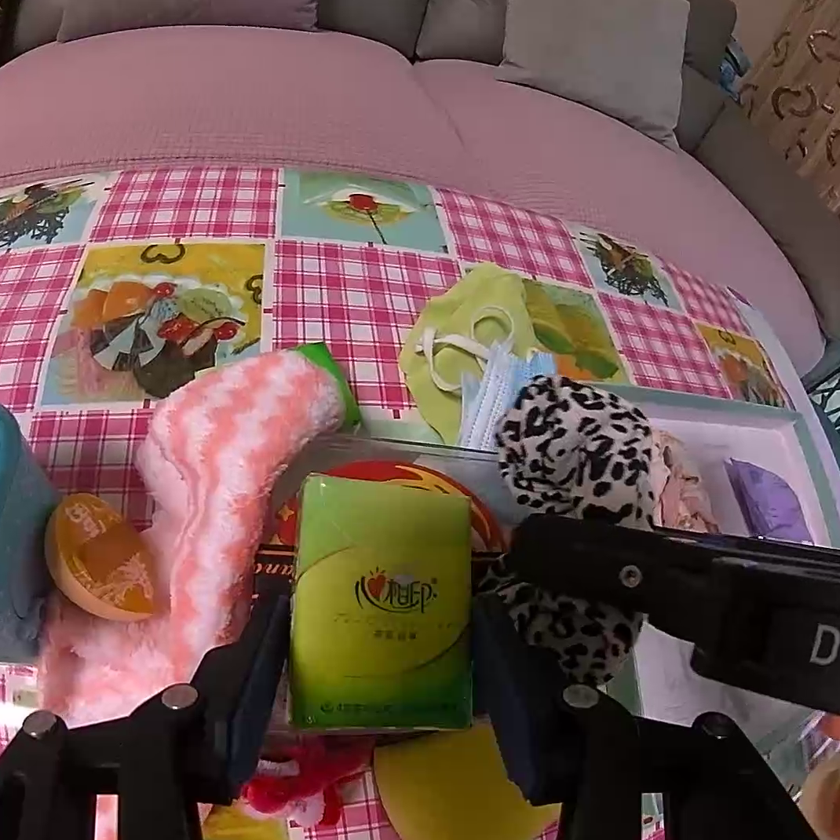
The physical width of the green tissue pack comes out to 0.04 meters.
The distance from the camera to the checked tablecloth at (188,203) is 0.27 meters.
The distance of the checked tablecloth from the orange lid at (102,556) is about 0.25 meters.
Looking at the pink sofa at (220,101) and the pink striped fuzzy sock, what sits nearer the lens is the pink striped fuzzy sock.
